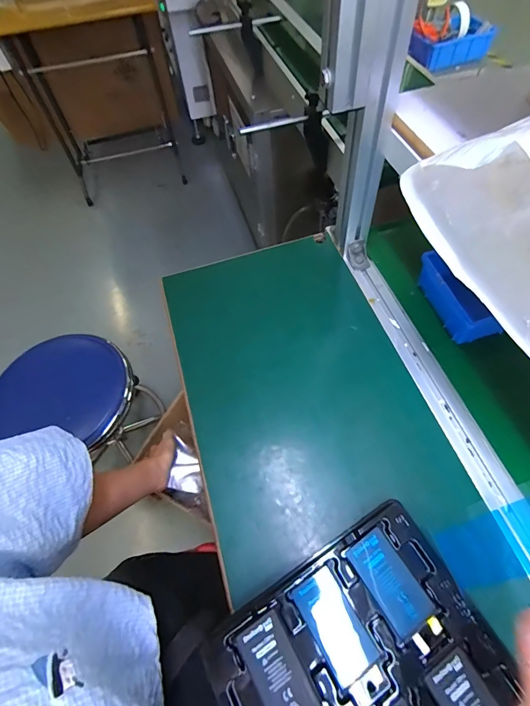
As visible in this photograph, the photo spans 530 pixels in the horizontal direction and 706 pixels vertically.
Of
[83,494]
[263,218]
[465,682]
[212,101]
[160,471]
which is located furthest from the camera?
[212,101]

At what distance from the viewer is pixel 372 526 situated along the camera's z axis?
0.391m

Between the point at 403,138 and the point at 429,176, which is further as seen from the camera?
the point at 403,138

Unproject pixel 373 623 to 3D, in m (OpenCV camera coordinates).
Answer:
(0.100, 0.243, 0.359)

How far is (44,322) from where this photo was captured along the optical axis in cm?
215.1

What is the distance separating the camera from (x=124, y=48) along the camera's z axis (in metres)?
1.253

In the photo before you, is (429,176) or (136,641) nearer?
(429,176)

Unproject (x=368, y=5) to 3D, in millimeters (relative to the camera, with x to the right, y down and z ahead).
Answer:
(94, -319, 313)

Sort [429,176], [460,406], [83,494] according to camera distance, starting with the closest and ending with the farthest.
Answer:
1. [429,176]
2. [83,494]
3. [460,406]

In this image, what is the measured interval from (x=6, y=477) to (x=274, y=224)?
110.7cm

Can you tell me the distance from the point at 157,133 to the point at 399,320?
1.693 meters

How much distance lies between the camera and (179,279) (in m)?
0.610

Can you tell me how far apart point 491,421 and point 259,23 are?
3.240ft

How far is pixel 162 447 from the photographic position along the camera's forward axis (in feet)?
2.267

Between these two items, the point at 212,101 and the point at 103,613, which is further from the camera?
the point at 212,101

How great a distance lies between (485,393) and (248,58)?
101.4cm

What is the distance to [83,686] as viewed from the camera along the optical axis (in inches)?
10.31

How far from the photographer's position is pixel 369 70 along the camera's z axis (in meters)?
0.363

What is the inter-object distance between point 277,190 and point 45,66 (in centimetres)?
88.7

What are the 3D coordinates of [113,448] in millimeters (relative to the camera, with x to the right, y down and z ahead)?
(-426, 261, 1103)

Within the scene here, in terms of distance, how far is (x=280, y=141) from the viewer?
95.5 centimetres

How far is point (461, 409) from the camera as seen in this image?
0.492m

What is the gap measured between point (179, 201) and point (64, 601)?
5.906 ft
